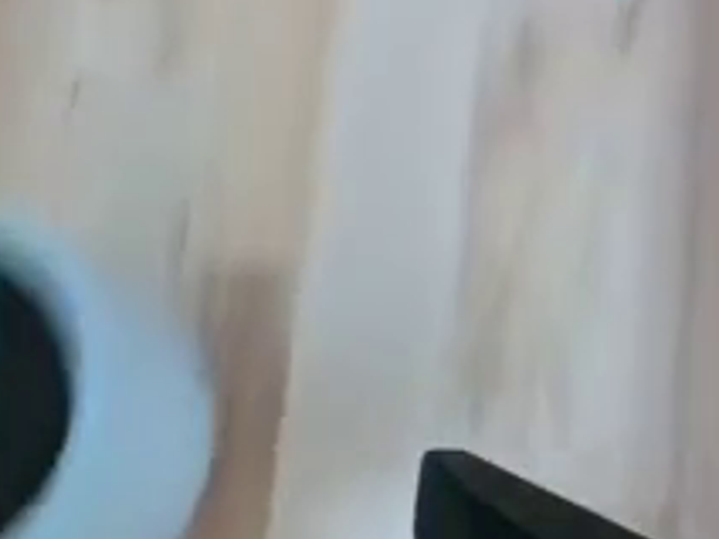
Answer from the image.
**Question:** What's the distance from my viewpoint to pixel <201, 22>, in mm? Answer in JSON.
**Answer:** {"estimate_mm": 344}

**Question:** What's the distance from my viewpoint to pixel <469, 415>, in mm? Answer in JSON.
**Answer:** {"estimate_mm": 294}

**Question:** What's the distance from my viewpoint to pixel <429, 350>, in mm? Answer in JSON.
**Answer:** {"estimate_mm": 301}

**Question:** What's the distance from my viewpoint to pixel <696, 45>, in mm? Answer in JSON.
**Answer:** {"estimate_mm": 305}

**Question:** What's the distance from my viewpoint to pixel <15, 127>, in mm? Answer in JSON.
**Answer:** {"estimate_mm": 352}

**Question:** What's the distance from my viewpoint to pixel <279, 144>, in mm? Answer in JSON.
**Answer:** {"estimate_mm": 327}

